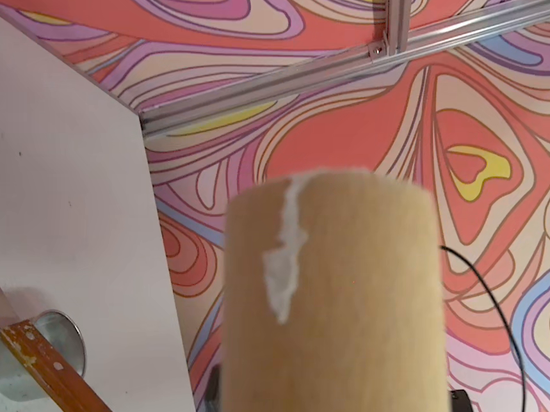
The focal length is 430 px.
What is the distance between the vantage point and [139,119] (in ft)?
2.695

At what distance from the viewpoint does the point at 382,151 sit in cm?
72.5

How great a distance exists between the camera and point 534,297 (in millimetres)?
611

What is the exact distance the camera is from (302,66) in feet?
2.537

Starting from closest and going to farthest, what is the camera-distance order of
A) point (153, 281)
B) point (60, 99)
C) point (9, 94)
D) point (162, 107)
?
point (9, 94) → point (60, 99) → point (153, 281) → point (162, 107)

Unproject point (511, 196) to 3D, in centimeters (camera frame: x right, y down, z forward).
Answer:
(38.1, -1.5, 65.3)

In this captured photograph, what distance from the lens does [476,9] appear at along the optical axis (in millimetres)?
710

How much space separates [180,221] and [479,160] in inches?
20.50

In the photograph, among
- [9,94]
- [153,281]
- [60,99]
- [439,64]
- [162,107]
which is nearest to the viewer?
[9,94]

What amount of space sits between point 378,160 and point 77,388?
0.542 metres

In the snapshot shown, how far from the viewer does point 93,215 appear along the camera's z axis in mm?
570

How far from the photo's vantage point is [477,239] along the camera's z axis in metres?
0.653

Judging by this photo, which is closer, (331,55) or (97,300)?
(97,300)

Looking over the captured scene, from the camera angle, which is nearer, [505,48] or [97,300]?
[97,300]

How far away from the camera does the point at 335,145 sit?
749 millimetres

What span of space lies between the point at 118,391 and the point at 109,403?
21mm

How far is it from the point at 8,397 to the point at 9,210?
0.163 meters

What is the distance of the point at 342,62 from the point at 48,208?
49.9cm

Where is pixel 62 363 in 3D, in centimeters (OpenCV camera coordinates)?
(-16.7, 12.0, 35.7)

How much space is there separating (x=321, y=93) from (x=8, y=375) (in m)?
0.593

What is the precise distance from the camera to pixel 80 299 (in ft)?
1.624

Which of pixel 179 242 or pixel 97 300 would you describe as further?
pixel 179 242

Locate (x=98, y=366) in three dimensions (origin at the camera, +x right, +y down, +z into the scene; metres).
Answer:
(-0.192, 0.168, 0.490)
